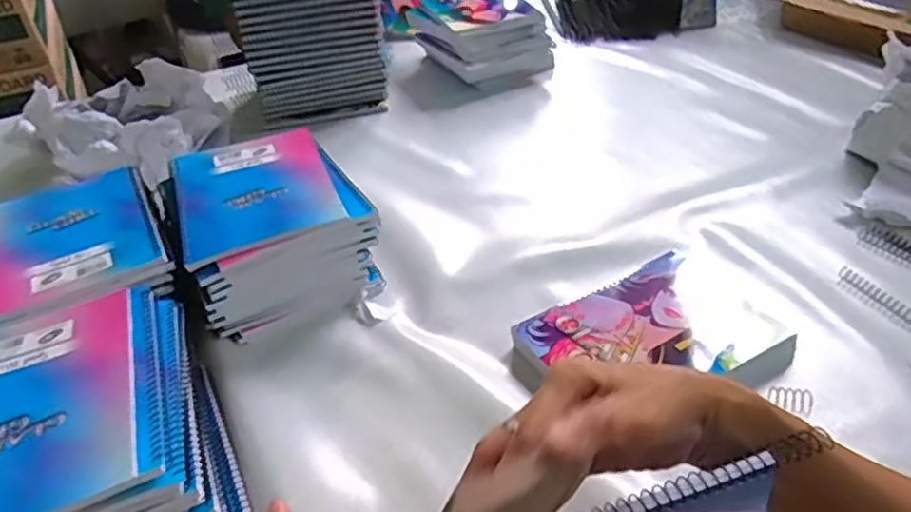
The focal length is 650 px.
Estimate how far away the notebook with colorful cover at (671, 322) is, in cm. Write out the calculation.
Edges: (510, 329), (797, 334)
Physical span ≈ 25.3 cm
Apparent span = √((797 − 510)² + (334 − 329)²) = 287 px
Depth = focal length × physical span ÷ apparent span = 650 × 25.3 ÷ 287 = 57.3 cm
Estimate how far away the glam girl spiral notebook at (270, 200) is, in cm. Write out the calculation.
Edges: (177, 221), (327, 169)
Physical span ≈ 15.9 cm
Apparent span = √((327 − 177)² + (221 − 169)²) = 159 px
Depth = focal length × physical span ÷ apparent span = 650 × 15.9 ÷ 159 = 65.0 cm
